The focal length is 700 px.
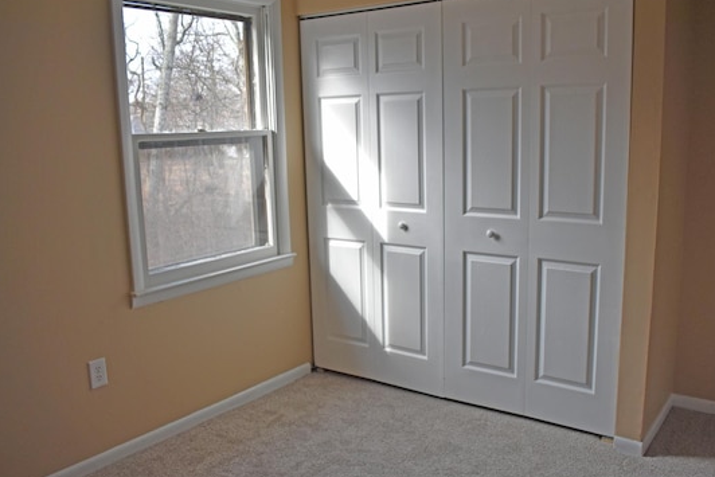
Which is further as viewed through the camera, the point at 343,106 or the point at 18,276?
the point at 343,106

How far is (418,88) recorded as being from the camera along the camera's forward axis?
322 cm

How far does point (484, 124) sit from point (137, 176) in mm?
1485

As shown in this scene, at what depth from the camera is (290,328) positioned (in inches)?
147

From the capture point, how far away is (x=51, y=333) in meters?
2.66

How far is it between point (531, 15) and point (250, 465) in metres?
2.16

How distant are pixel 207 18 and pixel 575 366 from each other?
2.25 meters

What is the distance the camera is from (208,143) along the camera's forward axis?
3.24 metres

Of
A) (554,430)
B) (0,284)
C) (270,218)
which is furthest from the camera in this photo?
(270,218)

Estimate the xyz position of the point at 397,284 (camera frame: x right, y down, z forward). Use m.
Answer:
(0.20, 0.23, 3.46)

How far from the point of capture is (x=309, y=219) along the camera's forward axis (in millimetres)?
3736

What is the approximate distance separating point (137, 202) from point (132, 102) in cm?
41

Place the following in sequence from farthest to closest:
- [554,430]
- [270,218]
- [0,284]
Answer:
1. [270,218]
2. [554,430]
3. [0,284]

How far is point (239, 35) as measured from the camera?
11.1 ft

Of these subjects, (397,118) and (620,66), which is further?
(397,118)

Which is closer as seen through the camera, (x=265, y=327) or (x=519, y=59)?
(x=519, y=59)

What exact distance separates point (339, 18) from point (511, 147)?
3.63ft

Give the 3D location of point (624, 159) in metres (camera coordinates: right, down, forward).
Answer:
(1.05, -0.31, 2.71)

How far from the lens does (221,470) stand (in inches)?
111

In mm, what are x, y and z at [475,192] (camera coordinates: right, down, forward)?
(527, -205, 3122)

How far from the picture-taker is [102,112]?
2770mm

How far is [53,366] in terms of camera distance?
267 cm

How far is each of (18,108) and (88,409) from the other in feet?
3.87
